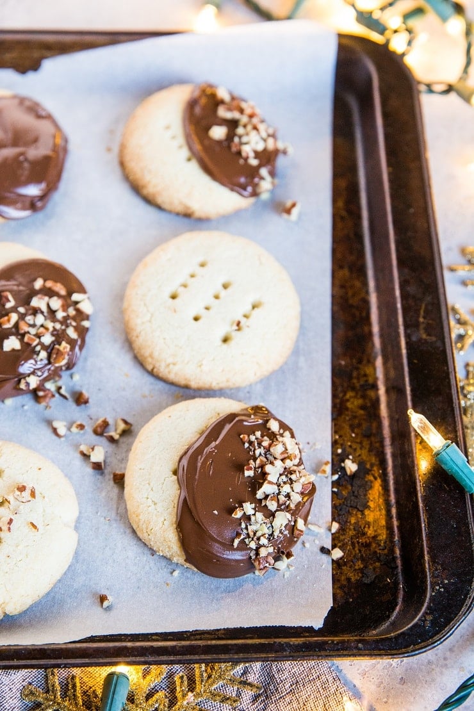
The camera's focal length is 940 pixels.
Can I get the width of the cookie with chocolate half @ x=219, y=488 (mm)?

63 mm

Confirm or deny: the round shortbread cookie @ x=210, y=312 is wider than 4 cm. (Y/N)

Y

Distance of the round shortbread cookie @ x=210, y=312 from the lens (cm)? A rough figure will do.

34 cm

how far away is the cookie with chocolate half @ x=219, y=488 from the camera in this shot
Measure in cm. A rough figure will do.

31 cm

